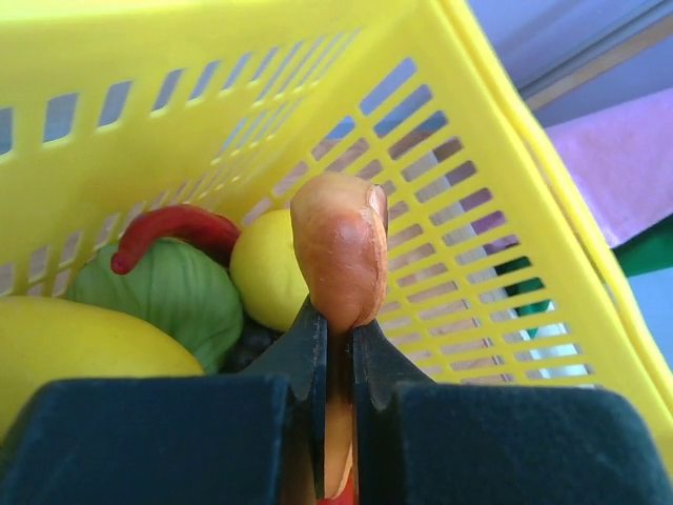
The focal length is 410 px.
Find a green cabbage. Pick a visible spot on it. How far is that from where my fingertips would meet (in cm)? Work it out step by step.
Where the fingertips would meet: pixel (340, 307), depth ~ 14.9 cm
Green cabbage: pixel (176, 289), depth ~ 20.8 cm
Forward = object depth - fingertip depth = 20.8 - 14.9 = 5.9 cm
Right of the fingertips ~ -8.4 cm
Down from the fingertips ~ -0.1 cm
Straight-line distance = sqrt(forward**2 + right**2 + down**2) = sqrt(5.9**2 + (-8.4)**2 + (-0.1)**2) = 10.3 cm
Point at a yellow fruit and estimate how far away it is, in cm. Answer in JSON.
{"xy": [265, 273], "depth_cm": 24.3}
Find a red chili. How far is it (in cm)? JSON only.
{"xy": [206, 230], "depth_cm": 24.9}
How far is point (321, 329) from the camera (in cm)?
10.9
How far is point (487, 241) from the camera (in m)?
0.24
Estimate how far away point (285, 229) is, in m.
0.25
